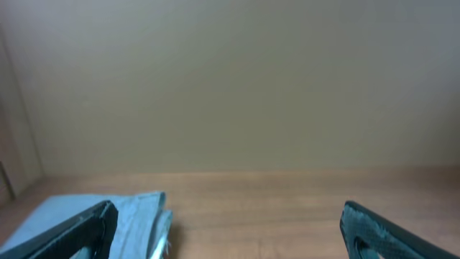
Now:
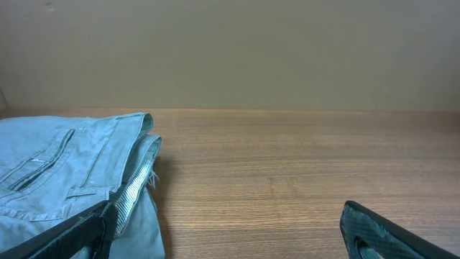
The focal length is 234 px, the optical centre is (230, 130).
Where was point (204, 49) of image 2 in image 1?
[205, 125]
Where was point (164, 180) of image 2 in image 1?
[175, 247]
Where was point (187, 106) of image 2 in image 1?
[192, 170]
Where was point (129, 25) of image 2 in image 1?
[144, 111]
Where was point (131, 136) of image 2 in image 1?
[150, 215]
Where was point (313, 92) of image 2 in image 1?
[298, 154]
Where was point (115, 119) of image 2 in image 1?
[136, 198]
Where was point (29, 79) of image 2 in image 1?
[62, 153]
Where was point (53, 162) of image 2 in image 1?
hidden
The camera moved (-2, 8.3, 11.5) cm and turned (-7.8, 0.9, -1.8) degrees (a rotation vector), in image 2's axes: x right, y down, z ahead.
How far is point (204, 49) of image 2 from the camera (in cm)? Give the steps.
Match in image 1: (205, 125)
Lens distortion: small
Corrected for the turn = (205, 125) rotated by (7.8, -0.9, 1.8) degrees = (202, 92)
Disparity in y = 92 - 49 = 43 px
Pixels from centre = 92 - 130 = -38 px
Depth = (focal length * move down - pixels from centre * move ahead) / disparity = (234 * 8.3 - (-38) * 11.5) / 43 = (1942.2 - (-437)) / 43 = 2379.2 / 43 = 55.3 cm
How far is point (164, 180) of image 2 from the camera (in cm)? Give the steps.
Match in image 1: (175, 247)
Lens distortion: small
Corrected for the turn = (175, 247) rotated by (7.8, -0.9, 1.8) degrees = (171, 208)
Disparity in y = 208 - 180 = 28 px
Pixels from centre = 208 - 130 = 78 px
Depth = (focal length * move down - pixels from centre * move ahead) / disparity = (234 * 8.3 - 78 * 11.5) / 28 = (1942.2 - 897) / 28 = 1045.2 / 28 = 37.3 cm
